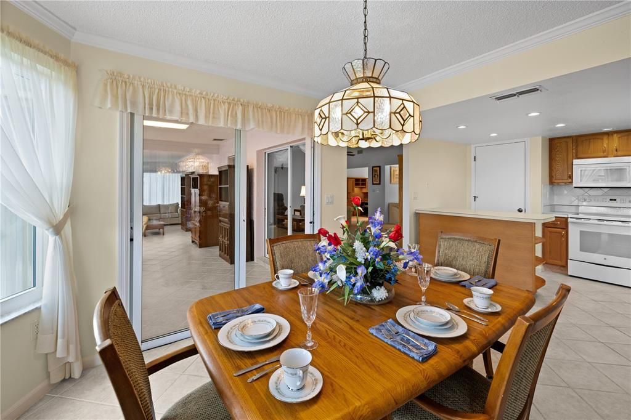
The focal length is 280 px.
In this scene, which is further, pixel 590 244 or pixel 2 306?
pixel 590 244

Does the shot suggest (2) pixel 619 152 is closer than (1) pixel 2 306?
No

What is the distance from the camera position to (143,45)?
2.17 m

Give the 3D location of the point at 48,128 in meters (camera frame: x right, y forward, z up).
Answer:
(-1.70, 1.78, 0.52)

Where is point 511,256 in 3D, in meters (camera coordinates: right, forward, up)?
(2.30, 3.27, -0.55)

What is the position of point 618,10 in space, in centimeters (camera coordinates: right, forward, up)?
(188, 172, 123)

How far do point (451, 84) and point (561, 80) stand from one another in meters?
0.81

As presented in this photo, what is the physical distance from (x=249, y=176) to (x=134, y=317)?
2.63 meters

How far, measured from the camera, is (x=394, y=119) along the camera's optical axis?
1324 mm

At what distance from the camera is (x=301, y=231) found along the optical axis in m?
3.96

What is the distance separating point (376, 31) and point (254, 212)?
327 cm

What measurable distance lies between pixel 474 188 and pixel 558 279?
73.6 inches

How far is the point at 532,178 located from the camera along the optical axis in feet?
14.7

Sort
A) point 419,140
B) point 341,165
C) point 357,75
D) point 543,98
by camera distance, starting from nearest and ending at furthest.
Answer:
point 357,75 → point 543,98 → point 341,165 → point 419,140

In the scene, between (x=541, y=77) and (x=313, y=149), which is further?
(x=313, y=149)

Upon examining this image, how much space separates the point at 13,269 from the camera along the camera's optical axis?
5.61 feet

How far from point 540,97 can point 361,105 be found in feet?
7.31

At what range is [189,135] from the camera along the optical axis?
8.56 feet

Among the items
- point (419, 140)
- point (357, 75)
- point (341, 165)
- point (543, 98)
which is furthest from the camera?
point (419, 140)

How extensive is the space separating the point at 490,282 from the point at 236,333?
150 centimetres

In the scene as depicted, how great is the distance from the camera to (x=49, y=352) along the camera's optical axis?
70.5 inches

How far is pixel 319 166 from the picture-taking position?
328 centimetres

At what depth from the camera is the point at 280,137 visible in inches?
144
